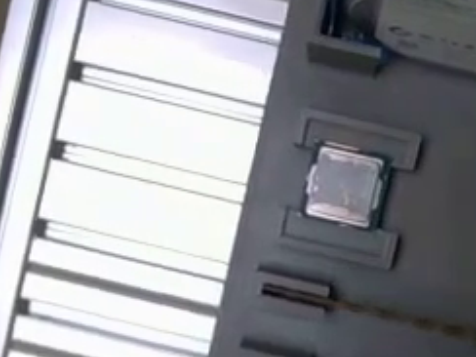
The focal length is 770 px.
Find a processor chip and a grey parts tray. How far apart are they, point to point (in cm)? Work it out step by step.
Processor chip: pixel (346, 178), depth ≈ 35.7 cm
Grey parts tray: pixel (467, 309), depth ≈ 37.0 cm
Difference across the image ≈ 8.5 cm
Depth difference = 37.0 − 35.7 = 1.3 cm
Total distance = √(difference across the image² + depth difference²) = √(8.5² + 1.3²) = 8.6 cm
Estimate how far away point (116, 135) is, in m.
0.376
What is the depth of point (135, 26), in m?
0.373
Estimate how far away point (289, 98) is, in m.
0.365
